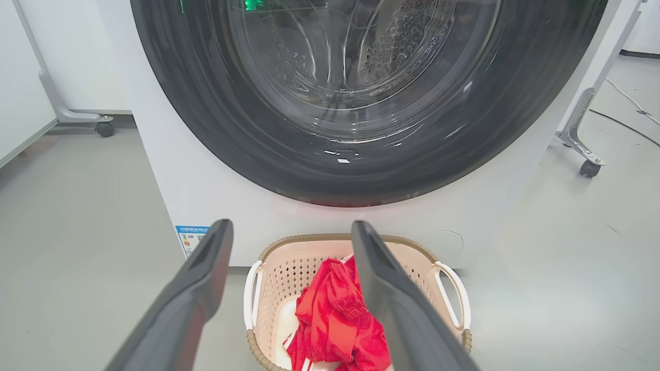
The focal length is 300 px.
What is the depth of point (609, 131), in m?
1.15
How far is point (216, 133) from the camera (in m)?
0.36
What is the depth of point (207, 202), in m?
0.47
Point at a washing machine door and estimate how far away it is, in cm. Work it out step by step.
Position in the image: (225, 130)
Edge pixels: (161, 86), (563, 86)
Apparent size = 563 - 161 = 402 px
True size ≈ 44.1 cm
Depth = focal length × true size / apparent size = 300 × 44.1 / 402 = 32.9 cm
